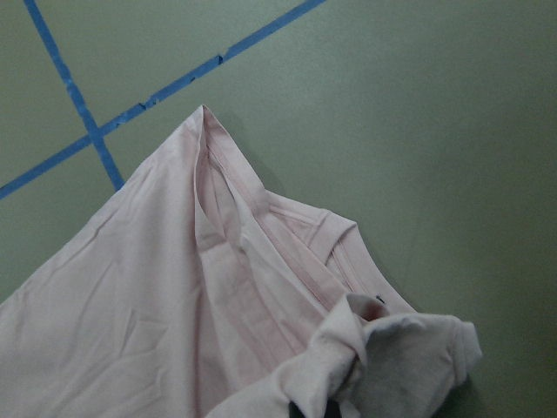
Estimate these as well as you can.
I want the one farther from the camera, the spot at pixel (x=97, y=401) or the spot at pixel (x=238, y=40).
the spot at pixel (x=238, y=40)
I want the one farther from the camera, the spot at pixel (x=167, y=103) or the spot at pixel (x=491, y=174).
the spot at pixel (x=167, y=103)
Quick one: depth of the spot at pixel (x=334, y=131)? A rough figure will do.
0.32 m
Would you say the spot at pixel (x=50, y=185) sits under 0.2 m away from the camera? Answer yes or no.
no
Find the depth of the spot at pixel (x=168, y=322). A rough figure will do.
0.30 m
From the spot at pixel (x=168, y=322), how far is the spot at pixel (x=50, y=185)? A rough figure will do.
0.16 m
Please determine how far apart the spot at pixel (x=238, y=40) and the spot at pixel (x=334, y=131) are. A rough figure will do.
0.12 m
